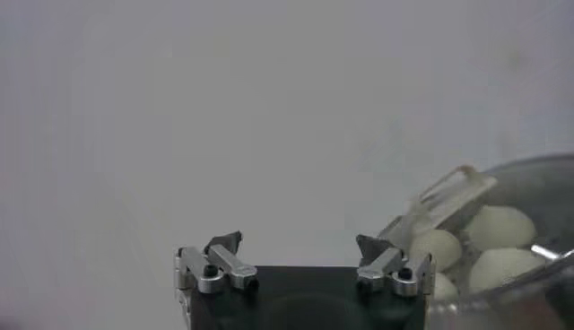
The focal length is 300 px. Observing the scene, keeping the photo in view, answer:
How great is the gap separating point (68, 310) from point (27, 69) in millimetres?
484

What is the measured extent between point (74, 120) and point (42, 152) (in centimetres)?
8.9

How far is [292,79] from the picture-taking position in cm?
60.3

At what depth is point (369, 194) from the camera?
630 mm

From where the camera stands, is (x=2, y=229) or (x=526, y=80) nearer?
(x=2, y=229)

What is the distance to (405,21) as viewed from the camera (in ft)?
2.05

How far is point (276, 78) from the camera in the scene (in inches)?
23.63

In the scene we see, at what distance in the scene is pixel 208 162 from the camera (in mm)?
598

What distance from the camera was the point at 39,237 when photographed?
582 millimetres

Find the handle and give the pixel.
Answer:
(444,199)

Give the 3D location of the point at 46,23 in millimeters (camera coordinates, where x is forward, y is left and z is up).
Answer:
(560, 460, 278)

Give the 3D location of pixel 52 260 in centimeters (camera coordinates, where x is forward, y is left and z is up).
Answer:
(58.7, 47.0, -18.1)

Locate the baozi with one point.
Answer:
(495, 229)

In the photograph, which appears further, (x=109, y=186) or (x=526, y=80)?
(x=526, y=80)

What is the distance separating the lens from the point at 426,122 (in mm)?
638

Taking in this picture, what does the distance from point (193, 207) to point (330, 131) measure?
0.32 metres

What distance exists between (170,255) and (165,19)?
0.47m

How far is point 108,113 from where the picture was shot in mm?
577
